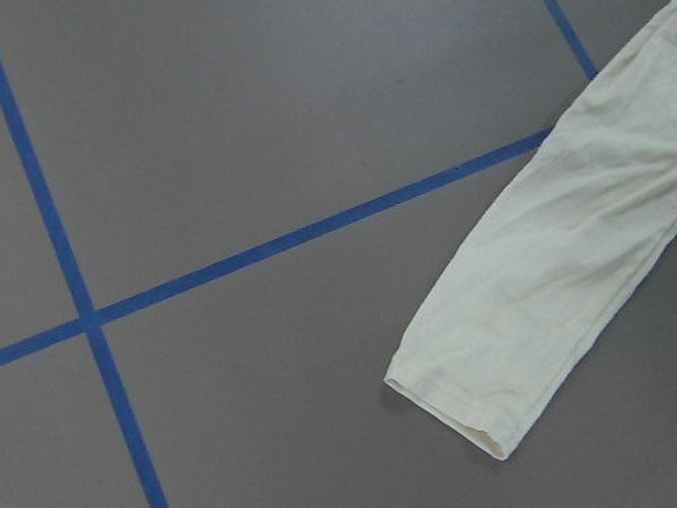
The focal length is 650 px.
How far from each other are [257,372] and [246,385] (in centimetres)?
1.0

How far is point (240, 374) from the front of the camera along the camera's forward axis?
40.3 centimetres

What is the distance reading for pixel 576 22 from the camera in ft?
1.676

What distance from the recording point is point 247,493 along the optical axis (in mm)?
384

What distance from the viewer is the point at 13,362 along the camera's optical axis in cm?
38.6

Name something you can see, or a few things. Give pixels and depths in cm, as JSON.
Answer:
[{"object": "cuff", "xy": [450, 401], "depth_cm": 41.1}]

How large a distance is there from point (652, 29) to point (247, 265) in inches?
14.45

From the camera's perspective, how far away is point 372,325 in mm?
423

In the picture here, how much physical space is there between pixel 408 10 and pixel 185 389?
1.054 feet

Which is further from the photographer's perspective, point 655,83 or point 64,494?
point 655,83

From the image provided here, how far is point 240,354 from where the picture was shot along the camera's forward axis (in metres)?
0.406

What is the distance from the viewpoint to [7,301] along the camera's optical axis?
1.300ft

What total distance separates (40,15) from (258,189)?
19.9cm

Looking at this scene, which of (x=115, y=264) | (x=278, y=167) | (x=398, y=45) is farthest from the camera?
(x=398, y=45)

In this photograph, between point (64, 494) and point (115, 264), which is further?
point (115, 264)

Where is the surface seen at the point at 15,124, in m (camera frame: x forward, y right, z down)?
(0.429, -0.215, -0.087)

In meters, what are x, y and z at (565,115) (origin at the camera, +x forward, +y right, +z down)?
(0.477, 0.165, -0.101)

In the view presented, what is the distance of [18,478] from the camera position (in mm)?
369
